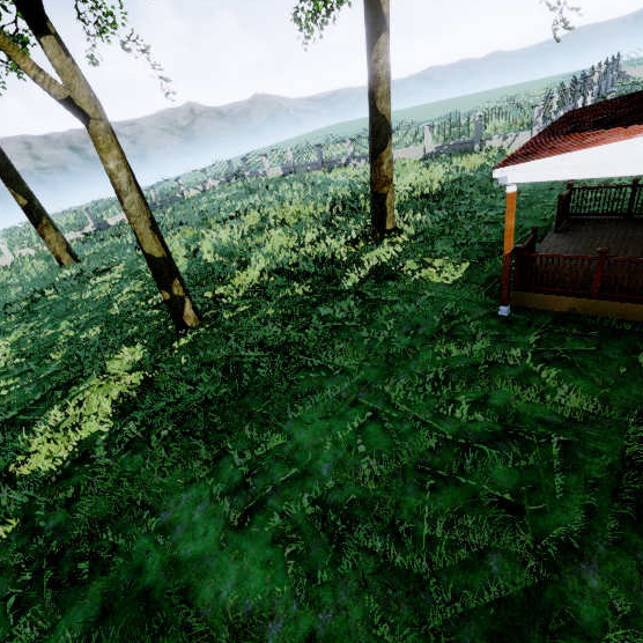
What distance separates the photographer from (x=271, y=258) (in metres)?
14.7

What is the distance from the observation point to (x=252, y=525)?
5254 mm

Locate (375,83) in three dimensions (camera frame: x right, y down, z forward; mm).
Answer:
(1664, -7499, 12219)

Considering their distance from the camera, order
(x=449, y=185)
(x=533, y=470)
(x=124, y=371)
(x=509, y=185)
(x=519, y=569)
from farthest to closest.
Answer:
1. (x=449, y=185)
2. (x=124, y=371)
3. (x=509, y=185)
4. (x=533, y=470)
5. (x=519, y=569)

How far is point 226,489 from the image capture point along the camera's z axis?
19.3 feet

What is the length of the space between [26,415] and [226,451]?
6273 mm

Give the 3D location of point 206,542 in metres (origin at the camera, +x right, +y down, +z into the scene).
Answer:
(-1.68, 3.22, 5.15)

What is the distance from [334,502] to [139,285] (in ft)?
47.6

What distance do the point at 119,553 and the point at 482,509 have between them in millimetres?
5261

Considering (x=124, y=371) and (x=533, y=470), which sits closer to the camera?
(x=533, y=470)

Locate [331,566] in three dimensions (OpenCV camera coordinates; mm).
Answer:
(118, 3125, 4584)

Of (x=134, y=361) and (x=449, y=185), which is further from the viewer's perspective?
(x=449, y=185)

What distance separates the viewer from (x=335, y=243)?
14.9 meters

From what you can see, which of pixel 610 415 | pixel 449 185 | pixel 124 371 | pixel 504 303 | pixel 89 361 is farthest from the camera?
pixel 449 185

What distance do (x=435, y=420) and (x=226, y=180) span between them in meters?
38.7

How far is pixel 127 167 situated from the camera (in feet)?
32.3

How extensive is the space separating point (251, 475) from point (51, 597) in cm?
316

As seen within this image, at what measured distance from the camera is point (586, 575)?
4.06 m

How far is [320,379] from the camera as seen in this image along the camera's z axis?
7.91 meters

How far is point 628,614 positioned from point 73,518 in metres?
7.63

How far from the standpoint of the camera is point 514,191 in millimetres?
7348

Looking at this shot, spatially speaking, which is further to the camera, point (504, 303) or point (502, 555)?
point (504, 303)

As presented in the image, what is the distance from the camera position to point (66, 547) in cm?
548
